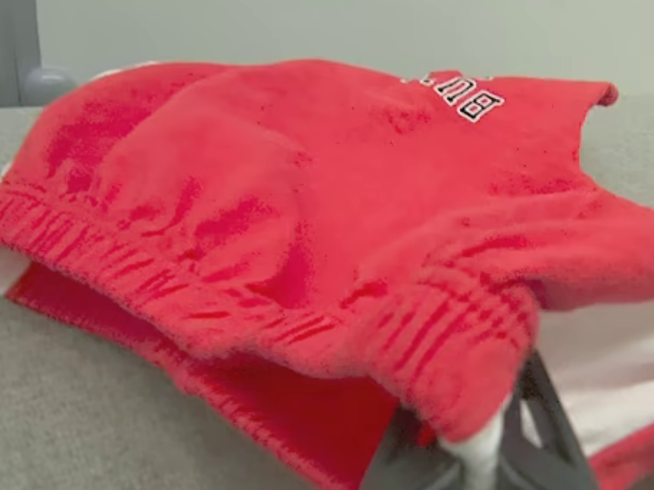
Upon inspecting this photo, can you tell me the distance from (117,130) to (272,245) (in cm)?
6.7

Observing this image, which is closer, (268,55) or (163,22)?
(163,22)

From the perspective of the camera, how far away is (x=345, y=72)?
31.4cm

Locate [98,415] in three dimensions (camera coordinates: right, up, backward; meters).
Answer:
(-0.058, -0.044, -0.188)

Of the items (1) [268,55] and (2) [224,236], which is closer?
(2) [224,236]

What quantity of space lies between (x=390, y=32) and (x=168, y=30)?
226 mm

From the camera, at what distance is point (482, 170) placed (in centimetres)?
30.0

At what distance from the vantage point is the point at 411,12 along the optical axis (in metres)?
0.755

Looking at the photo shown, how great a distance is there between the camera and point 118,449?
0.592 feet

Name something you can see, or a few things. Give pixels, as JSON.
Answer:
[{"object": "gathered waistband", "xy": [459, 331]}]

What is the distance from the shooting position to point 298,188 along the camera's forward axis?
247 mm

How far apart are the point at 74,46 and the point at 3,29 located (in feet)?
0.170

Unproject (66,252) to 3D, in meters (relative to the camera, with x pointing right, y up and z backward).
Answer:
(-0.065, -0.002, -0.193)

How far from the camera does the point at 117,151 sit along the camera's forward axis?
0.217 m

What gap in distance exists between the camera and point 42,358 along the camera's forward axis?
0.661ft

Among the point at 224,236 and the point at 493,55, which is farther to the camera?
the point at 493,55

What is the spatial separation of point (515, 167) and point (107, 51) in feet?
1.475

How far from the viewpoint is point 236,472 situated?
7.01 inches
